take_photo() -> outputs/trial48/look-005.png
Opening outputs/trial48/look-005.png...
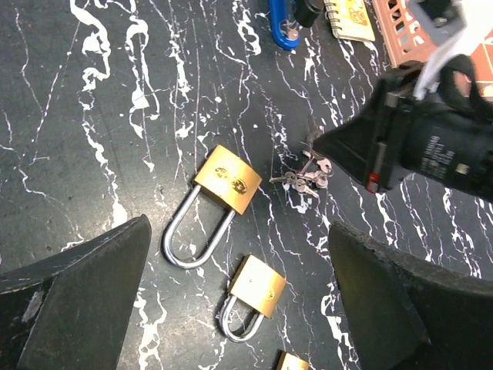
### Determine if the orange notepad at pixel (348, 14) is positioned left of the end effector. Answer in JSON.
{"result": false}

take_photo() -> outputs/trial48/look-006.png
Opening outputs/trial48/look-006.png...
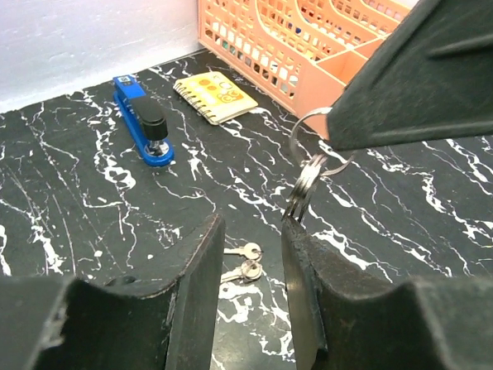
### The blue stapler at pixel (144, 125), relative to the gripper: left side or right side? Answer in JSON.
{"result": "left"}

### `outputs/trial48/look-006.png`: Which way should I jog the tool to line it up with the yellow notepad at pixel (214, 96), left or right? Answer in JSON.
{"result": "left"}

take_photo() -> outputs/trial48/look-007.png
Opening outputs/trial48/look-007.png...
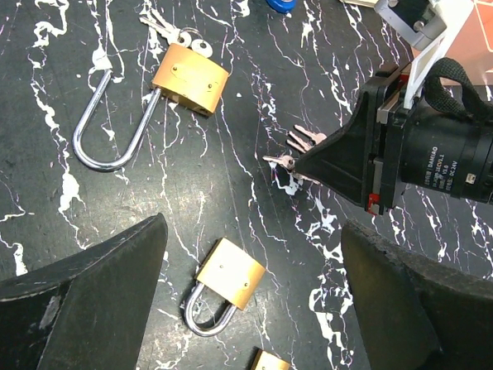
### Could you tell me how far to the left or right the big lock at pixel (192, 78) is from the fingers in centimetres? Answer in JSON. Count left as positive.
{"left_cm": 5.3}

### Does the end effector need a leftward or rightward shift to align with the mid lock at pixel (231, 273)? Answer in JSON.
{"result": "left"}

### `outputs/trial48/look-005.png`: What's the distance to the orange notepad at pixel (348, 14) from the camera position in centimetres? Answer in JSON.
{"result_cm": 42.9}

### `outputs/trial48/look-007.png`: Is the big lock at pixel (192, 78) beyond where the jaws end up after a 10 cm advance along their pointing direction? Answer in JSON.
{"result": true}

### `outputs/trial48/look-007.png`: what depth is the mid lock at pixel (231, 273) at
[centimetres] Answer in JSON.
{"result_cm": 25.8}

